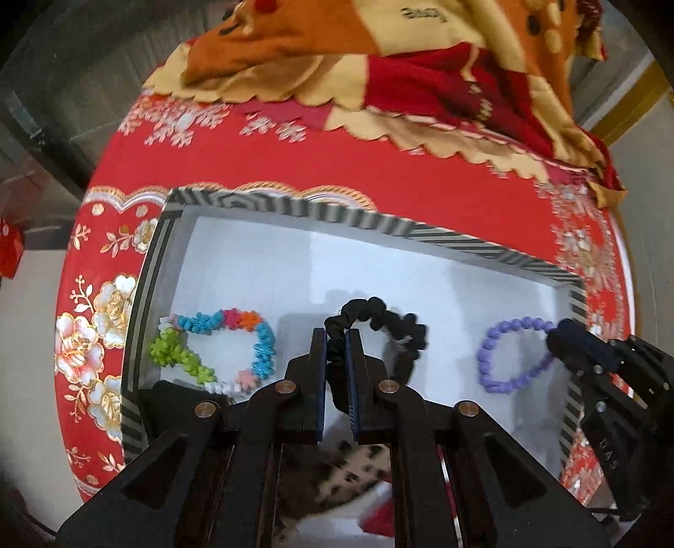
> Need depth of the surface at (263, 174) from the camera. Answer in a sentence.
The distance from the camera to the surface at (263, 174) is 0.182 metres.
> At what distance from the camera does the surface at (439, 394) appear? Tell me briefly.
The camera depth at the surface at (439, 394) is 0.150 metres.
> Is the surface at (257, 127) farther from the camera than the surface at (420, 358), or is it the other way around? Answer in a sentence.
From the camera's viewpoint, the farther of the surface at (257, 127) and the surface at (420, 358) is the surface at (257, 127).
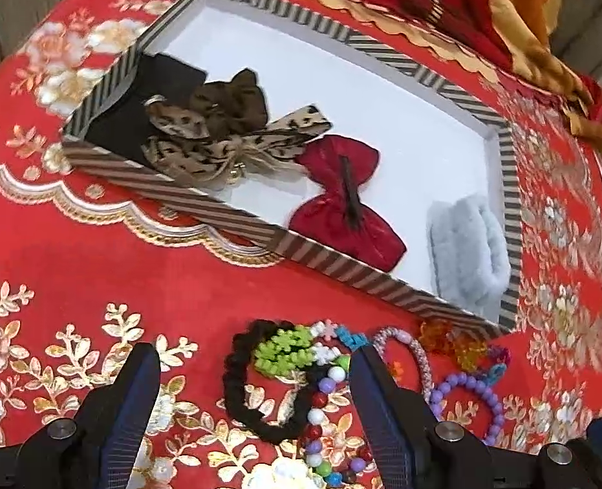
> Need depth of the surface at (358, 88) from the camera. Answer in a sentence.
The distance from the camera to the surface at (358, 88) is 0.346 metres.
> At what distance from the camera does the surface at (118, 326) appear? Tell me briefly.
The camera depth at the surface at (118, 326) is 0.205 metres.
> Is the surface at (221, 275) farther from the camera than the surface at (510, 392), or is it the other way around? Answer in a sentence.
From the camera's viewpoint, the farther of the surface at (221, 275) and the surface at (510, 392) is the surface at (510, 392).
